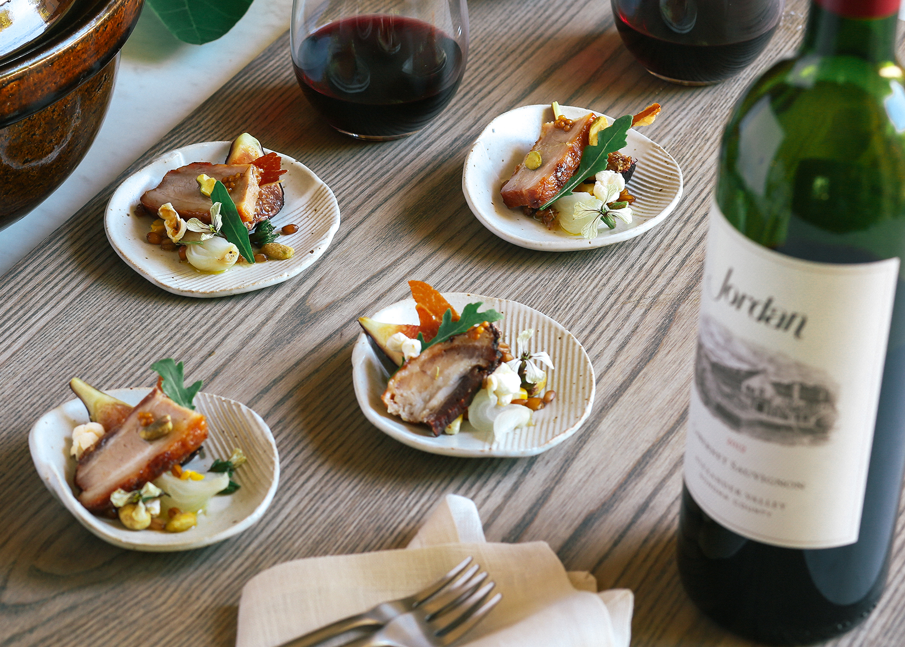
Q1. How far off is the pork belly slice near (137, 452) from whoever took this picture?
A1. about 21.8 inches

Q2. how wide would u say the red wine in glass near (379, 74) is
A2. about 3.5 inches

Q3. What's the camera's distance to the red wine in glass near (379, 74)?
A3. about 28.2 inches

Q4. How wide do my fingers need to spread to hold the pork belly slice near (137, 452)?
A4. about 1.0 inches

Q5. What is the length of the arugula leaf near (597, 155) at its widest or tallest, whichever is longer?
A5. about 2.6 inches

